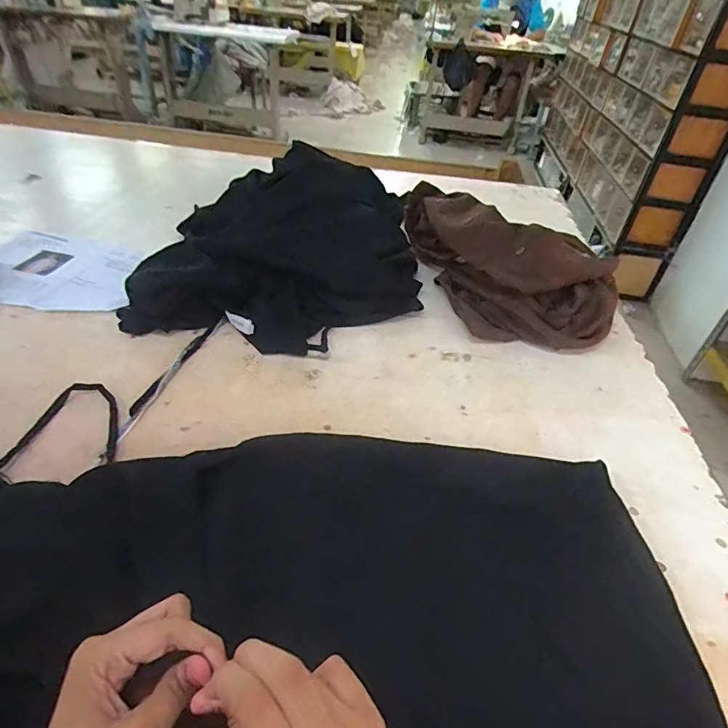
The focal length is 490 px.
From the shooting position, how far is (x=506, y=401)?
23.13 inches

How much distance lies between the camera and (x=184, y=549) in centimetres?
39.6

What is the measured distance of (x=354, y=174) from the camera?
0.82 m

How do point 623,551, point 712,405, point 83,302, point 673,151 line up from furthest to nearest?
point 673,151 > point 712,405 > point 83,302 > point 623,551

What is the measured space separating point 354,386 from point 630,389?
356mm

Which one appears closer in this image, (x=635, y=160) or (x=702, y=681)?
(x=702, y=681)

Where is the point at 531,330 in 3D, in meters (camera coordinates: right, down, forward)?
(0.231, -0.047, 0.672)

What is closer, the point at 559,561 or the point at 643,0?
the point at 559,561

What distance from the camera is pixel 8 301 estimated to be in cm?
68.8

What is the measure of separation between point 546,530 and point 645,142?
2.11 m

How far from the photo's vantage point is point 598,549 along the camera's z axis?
1.408 feet

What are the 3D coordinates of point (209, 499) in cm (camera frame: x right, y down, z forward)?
(-13.6, 12.0, 43.0)

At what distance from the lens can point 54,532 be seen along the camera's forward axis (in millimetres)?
403

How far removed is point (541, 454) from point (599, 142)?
240.7 cm

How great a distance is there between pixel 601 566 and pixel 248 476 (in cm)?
32.1

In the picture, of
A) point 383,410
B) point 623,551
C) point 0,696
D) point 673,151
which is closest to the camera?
point 0,696

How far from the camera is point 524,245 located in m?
0.69

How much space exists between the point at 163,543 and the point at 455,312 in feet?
1.63

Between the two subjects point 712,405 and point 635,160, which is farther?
point 635,160

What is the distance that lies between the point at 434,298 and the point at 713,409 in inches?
54.16

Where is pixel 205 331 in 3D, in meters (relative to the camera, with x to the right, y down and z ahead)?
(-0.212, -0.043, 0.653)

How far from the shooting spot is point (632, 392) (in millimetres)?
625

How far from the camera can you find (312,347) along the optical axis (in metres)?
0.63
